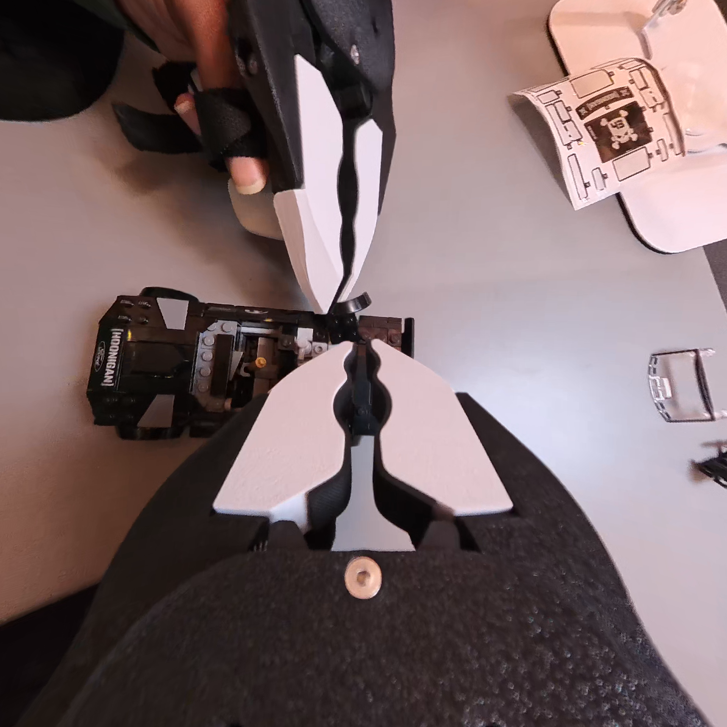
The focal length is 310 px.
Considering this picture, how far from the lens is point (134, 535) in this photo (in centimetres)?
5.9

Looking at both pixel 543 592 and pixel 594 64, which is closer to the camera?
pixel 543 592

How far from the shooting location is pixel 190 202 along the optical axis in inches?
7.58

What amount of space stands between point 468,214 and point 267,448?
0.695ft

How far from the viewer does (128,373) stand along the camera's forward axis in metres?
0.148

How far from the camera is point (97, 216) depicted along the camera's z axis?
0.184 meters

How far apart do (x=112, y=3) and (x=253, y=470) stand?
20.9 centimetres

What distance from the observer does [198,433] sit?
0.161 m

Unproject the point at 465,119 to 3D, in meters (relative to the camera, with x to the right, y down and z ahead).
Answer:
(0.076, -0.181, 0.226)

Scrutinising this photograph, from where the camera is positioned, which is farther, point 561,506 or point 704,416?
point 704,416

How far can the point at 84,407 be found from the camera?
16.9cm

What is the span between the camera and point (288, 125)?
0.106 meters

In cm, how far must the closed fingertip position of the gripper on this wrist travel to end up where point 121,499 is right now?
15.6

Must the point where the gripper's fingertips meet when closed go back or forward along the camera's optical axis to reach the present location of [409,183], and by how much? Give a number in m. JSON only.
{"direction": "forward", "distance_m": 0.069}

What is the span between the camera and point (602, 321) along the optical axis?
216 millimetres

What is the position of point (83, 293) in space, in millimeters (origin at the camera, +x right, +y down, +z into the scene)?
(-163, -41, 177)

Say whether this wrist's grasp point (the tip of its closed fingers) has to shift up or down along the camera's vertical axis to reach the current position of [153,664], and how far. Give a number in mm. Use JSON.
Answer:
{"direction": "down", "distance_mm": 48}

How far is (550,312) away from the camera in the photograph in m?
0.213

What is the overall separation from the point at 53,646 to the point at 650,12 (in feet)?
1.908

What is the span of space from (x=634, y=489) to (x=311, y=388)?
9.23 inches

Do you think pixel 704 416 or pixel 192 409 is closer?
pixel 192 409

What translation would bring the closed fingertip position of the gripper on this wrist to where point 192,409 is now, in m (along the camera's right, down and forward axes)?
(-0.087, 0.032, 0.011)

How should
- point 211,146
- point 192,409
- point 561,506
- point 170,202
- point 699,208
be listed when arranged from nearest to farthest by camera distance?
point 561,506
point 211,146
point 192,409
point 170,202
point 699,208

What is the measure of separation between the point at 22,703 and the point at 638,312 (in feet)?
1.318

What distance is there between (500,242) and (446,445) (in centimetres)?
19.0

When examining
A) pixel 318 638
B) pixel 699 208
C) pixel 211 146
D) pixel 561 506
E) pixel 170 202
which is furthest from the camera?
pixel 699 208

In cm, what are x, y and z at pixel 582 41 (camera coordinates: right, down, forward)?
(17.6, -25.8, 24.5)
